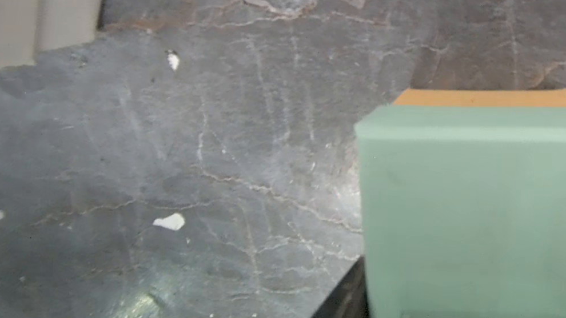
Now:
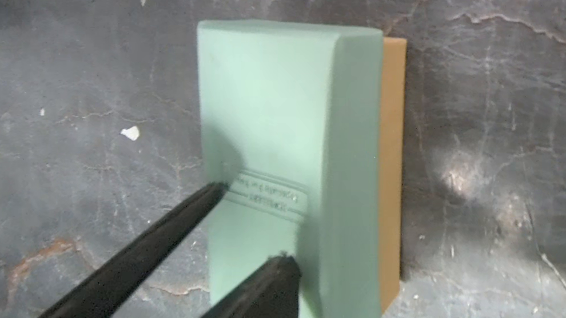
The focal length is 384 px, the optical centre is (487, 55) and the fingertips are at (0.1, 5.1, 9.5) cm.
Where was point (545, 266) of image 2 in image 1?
out of view
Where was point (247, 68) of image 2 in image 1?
[453, 183]
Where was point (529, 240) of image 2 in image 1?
out of view
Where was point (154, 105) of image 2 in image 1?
[206, 186]
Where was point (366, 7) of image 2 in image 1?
[513, 57]
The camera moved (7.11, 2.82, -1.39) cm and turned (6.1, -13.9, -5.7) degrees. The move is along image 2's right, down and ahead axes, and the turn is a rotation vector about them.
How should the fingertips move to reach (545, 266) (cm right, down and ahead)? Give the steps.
In image 1: out of view, so can't triangulate
Estimated depth ≈ 10.8 cm
Right of the camera ≈ 1.6 cm
Down from the camera ≈ 5.5 cm
Offset = (right, down, depth) − fingertips = (1.6, 5.5, 10.8) − (0.1, 5.1, 9.5) = (1.5, 0.4, 1.3) cm
Between the fingers? maybe
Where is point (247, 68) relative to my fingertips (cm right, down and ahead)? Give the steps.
In image 1: (453, 183)
Lens distortion: small
Without the rotation = (453, 183) rotated by (-6.1, 13.9, 5.7) degrees = (532, 231)
Parallax in x = 532 − 247 = 285 px
Pixels from centre = 532 − 487 = 45 px
Depth = (focal length × move right − pixels from centre × move ahead) / parallax = (384 × 7.11 − 45 × (-1.39)) / 285 = (2730.24 − (-62.55)) / 285 = 2792.79 / 285 = 9.8 cm
Right of the camera = (x − centre x) × depth / focal length = (247 − 487) × 9.8 / 384 = -6.1 cm
Down from the camera = (y − centre y) × depth / focal length = (68 − 55) × 9.8 / 384 = 0.3 cm
Offset = (right, down, depth) − fingertips = (-6.1, 0.3, 9.8) − (0.1, 5.1, 9.5) = (-6.2, -4.8, 0.3) cm
Between the fingers? no
